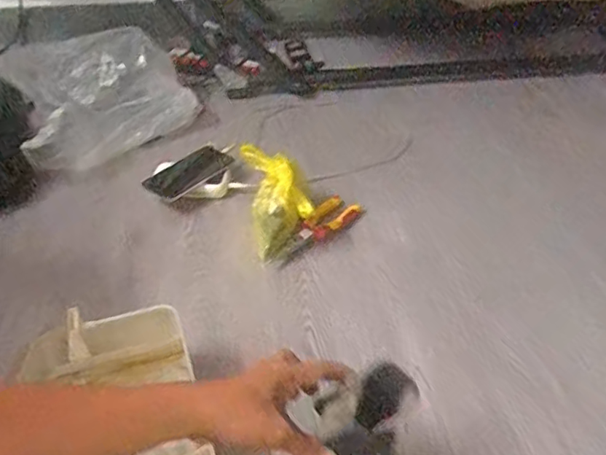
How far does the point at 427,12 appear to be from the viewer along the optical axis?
1.329m

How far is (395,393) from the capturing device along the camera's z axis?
1.643ft

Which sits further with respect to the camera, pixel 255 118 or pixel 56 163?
pixel 255 118

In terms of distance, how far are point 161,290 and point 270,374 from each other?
364mm

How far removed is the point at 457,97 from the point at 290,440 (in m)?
0.953

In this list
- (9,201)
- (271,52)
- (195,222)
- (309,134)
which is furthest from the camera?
(271,52)

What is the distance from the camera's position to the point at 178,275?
81.3 cm

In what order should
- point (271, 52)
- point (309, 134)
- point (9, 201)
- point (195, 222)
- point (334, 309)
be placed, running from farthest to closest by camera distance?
point (271, 52)
point (309, 134)
point (9, 201)
point (195, 222)
point (334, 309)

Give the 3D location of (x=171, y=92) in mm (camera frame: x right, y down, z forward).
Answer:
(-269, -276, 1142)

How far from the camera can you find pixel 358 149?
3.674 ft

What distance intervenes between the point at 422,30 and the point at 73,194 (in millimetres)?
857

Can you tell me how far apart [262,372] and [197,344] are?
0.916 feet

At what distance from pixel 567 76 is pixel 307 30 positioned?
1.940 feet

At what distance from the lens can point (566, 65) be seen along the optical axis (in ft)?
4.002

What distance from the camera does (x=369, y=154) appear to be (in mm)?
1114

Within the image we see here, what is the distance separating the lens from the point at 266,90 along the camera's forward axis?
4.099 ft

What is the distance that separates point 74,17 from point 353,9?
0.761 metres

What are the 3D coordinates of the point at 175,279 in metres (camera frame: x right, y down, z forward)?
(-0.183, 0.075, 0.805)

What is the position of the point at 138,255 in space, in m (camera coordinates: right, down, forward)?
(-0.244, 0.042, 0.829)

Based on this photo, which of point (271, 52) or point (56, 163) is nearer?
point (56, 163)

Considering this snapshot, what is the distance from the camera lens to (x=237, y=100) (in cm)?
122.1

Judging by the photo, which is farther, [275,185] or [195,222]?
[195,222]

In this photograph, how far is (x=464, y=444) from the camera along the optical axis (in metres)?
0.639
